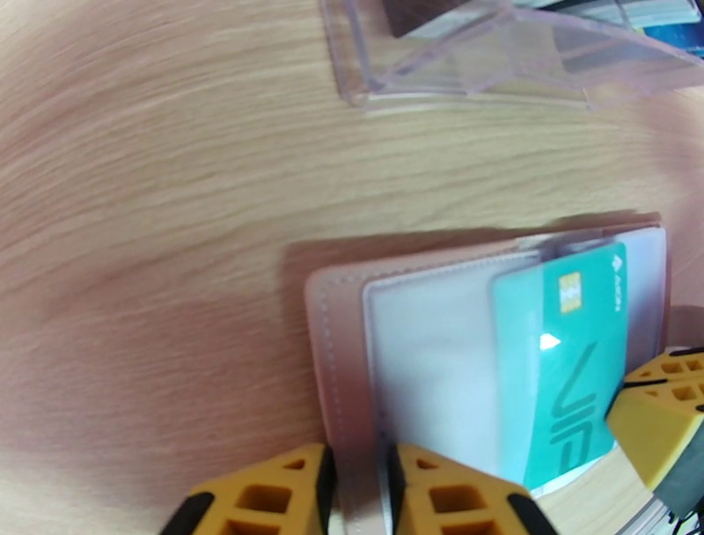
<question>What's the 3D distance the spot at (647, 154) to the spot at (135, 23) in centimetres? Leave out the unit.</question>
<answer>19.8</answer>
<question>Quick one: depth of the spot at (406, 133) in centimetres? Leave out the unit.</question>
<answer>8.9</answer>
<question>Is the spot at (326, 62) nearer than 5cm to the camera or not? (Y/N)</question>
<answer>N.</answer>
<question>Is the spot at (583, 491) nearer the camera than the spot at (656, 390) is? (Y/N)</question>
<answer>N.</answer>
<question>Depth estimate for the spot at (647, 154), please. Give it in centimetres. Leave out the unit.</question>
<answer>11.6</answer>
<question>Distance between the spot at (406, 133) and the spot at (583, 491) please
Give it in centimetres. Leave out the unit.</question>
<answer>17.5</answer>
<question>Distance, the spot at (326, 62) to the spot at (656, 390) in centimetres? Leave out the unit.</question>
<answer>15.0</answer>
<question>Distance of the spot at (426, 356) from the lens in centimetres? Leave out the unit.</question>
<answer>9.1</answer>
